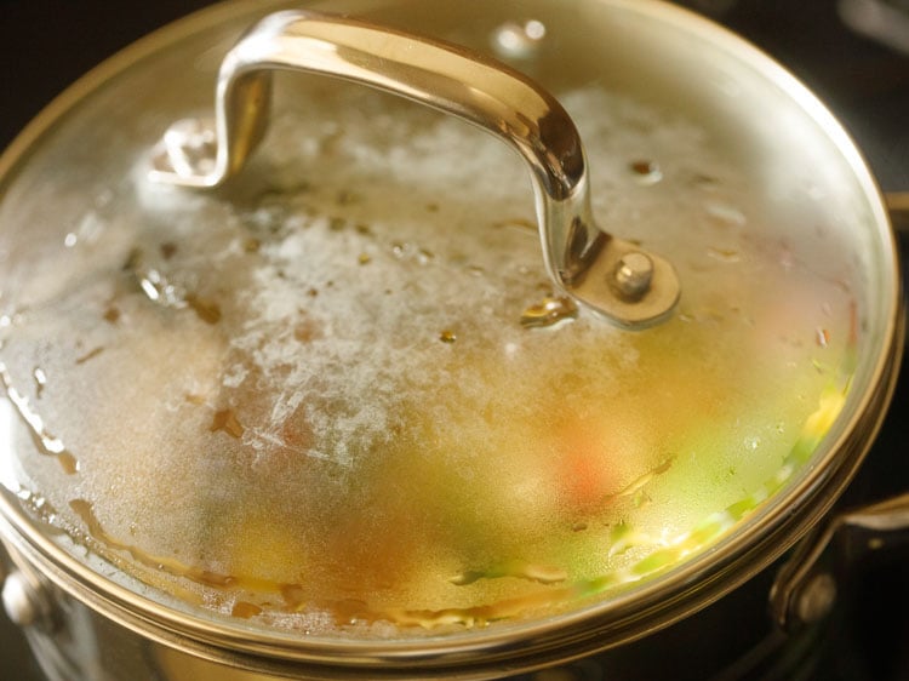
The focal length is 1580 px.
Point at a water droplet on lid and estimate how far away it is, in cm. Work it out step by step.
Location: (549, 313)
Edge pixels: (521, 320), (576, 305)
Apparent size = sqrt((576 - 521)**2 + (320 - 305)**2) = 57 px
Real size ~ 1.3 cm
Depth = focal length * real size / apparent size = 1580 * 1.3 / 57 = 36.0 cm
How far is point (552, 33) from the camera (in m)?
0.443
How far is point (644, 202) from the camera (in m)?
0.387
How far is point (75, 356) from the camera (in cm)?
37.2
